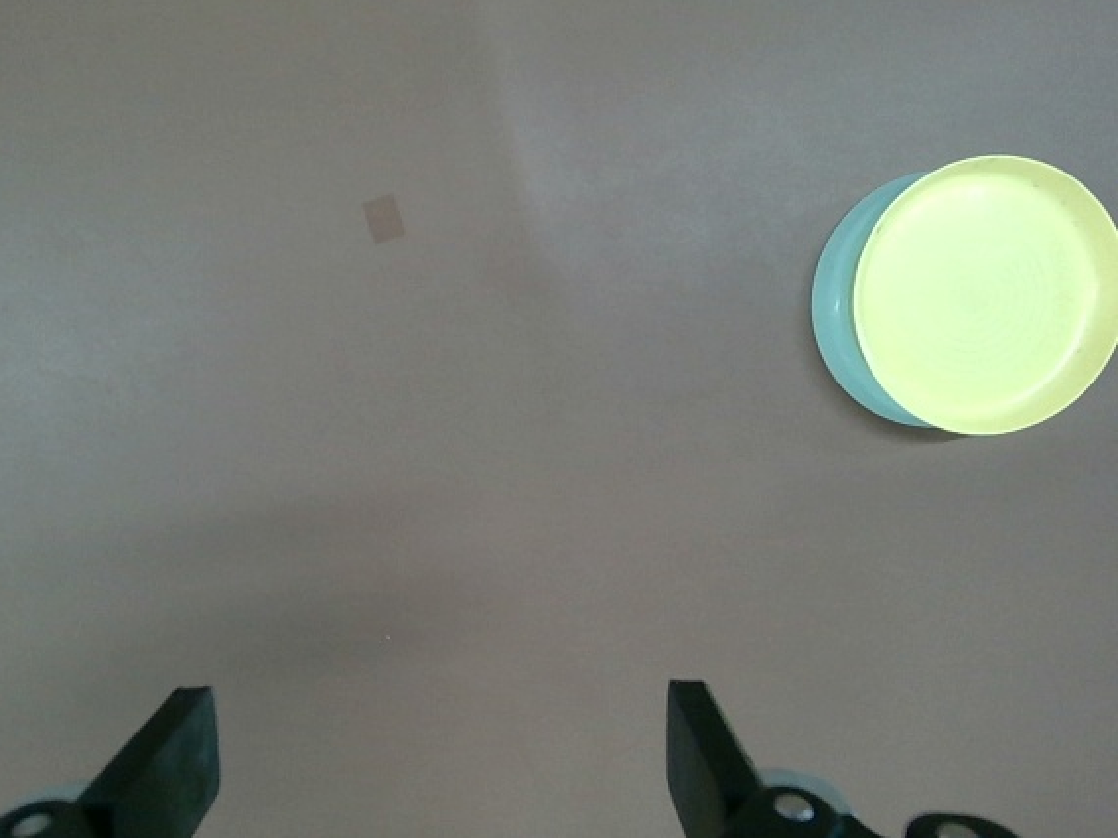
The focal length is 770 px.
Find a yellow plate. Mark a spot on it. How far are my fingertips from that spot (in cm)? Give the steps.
Where the fingertips would meet: at (445, 697), depth: about 16.4 cm
Yellow plate: at (984, 302), depth: about 52.1 cm
Forward = object depth - fingertip depth = 52.1 - 16.4 = 35.7 cm
Right of the fingertips: about 34.8 cm
Down from the fingertips: about -13.5 cm
Total distance = sqrt(forward^2 + right^2 + down^2) = sqrt(35.7^2 + 34.8^2 + (-13.5)^2) = 51.7 cm
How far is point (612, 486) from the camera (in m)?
0.555
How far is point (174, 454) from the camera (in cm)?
55.6
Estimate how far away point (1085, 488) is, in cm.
55.3
